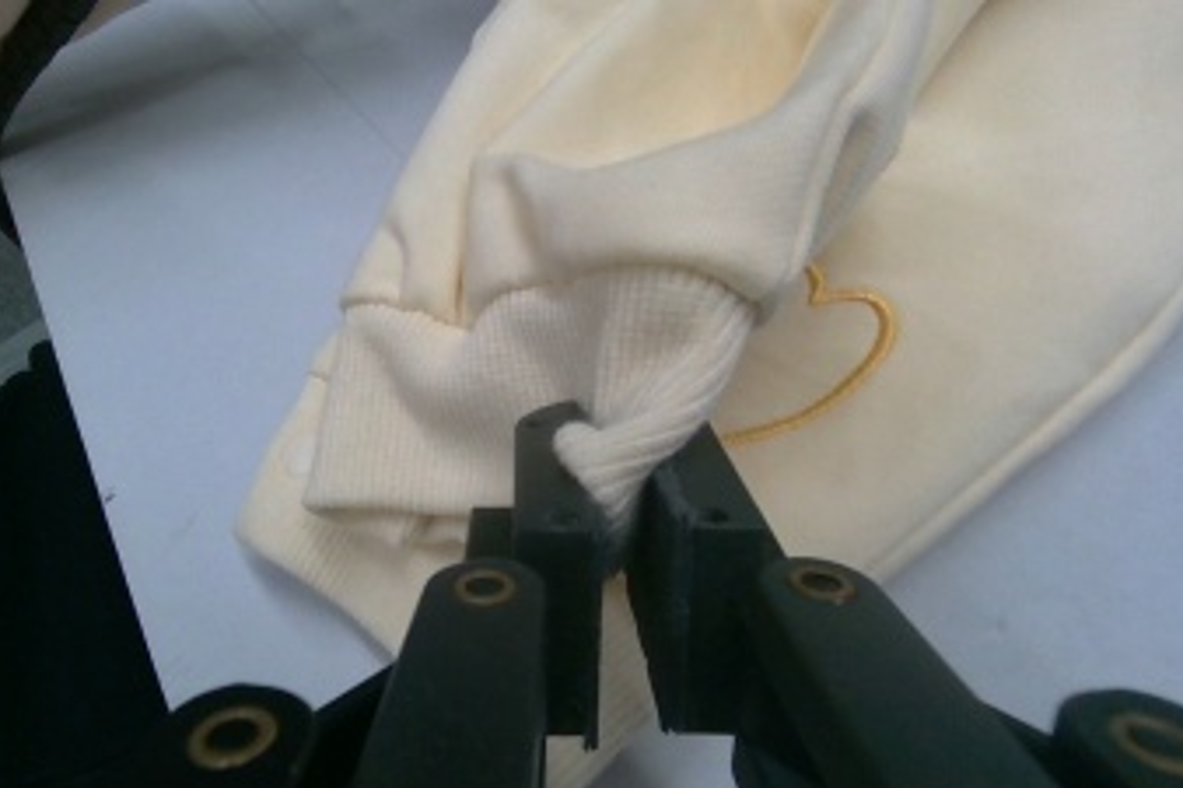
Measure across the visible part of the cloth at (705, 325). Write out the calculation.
True size ≈ 15.1 cm
Edges: (344, 325), (1170, 325)
Size in the image = 1170 − 344 = 826 px
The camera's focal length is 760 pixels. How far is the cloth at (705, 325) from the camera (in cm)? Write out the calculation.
Distance from the camera = focal length × true size ÷ size in the image = 760 × 15.1 ÷ 826 = 13.9 cm
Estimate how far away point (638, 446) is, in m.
0.091
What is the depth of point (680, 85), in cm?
16.1
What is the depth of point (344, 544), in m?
0.141
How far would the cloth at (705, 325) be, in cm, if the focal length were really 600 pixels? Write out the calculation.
Distance from the camera = focal length × true size ÷ size in the image = 600 × 15.1 ÷ 826 = 11.0 cm
